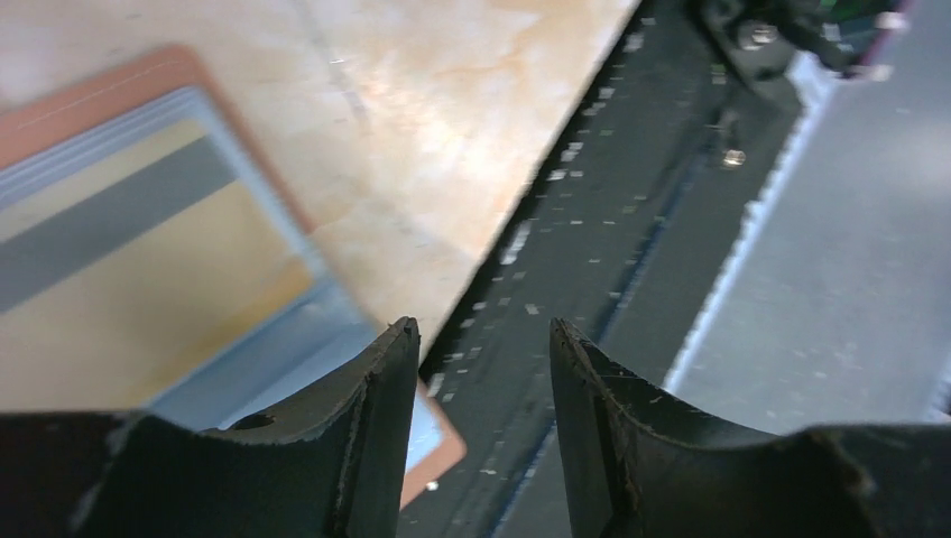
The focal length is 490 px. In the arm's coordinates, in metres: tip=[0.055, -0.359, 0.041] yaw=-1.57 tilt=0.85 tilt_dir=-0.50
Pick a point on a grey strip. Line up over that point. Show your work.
Grey strip: pixel (88, 230)
Going straight down, the gripper lands at: (442, 310)
Gap right in the image: about -0.098 m
Gap up in the image: about 0.033 m
Image right, in the arm's axes = (cos(yaw), sin(yaw)) = (cos(-1.57), sin(-1.57)) = (0.001, -1.000)
Image up, in the arm's axes = (-sin(yaw), cos(yaw)) = (1.000, 0.001)
Move = gap right * image right + gap up * image up = -0.098 * (0.001, -1.000) + 0.033 * (1.000, 0.001) = (0.033, 0.098) m
Goal = tip + move = (0.055, -0.359) + (0.033, 0.098) = (0.088, -0.261) m
Distance to move = sqrt(0.033^2 + 0.098^2) = 0.103 m
Lined up already (within 0.02 m)? 0.103 >= 0.02, so no
